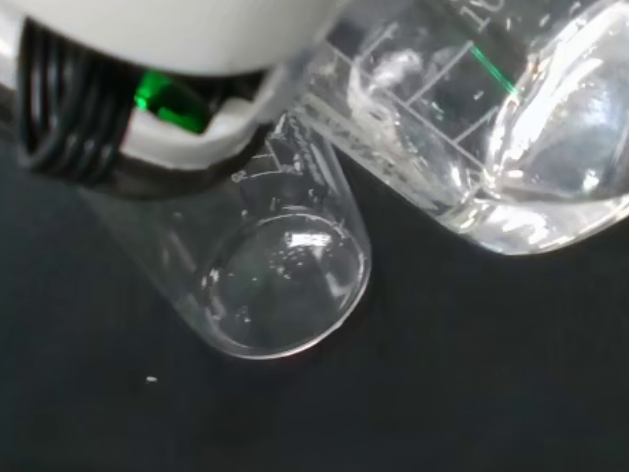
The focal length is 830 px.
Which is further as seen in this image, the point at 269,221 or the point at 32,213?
the point at 32,213

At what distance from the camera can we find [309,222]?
0.28m

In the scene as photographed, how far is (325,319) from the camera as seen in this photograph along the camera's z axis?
0.851 ft

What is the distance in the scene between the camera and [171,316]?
280mm

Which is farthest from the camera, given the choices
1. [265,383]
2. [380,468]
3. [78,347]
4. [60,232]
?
[60,232]

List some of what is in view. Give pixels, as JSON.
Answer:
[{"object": "standing beaker", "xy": [274, 266]}, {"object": "held beaker", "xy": [528, 95]}]

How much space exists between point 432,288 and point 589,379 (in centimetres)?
5.3

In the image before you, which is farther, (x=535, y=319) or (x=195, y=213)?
(x=195, y=213)

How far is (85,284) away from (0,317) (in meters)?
0.03

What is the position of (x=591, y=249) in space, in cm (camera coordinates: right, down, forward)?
(8.1, 0.4, 24.9)

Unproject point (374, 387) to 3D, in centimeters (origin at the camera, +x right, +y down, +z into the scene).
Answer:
(1.7, 4.4, 24.2)

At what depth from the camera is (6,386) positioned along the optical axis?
283mm

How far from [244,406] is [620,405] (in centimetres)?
10.5

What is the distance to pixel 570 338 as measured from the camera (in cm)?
23.4

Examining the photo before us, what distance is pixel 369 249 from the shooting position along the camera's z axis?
0.27 m

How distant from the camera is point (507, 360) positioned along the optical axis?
0.23m

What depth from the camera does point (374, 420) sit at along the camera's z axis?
23.6 cm

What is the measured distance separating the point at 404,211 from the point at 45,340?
0.13 metres
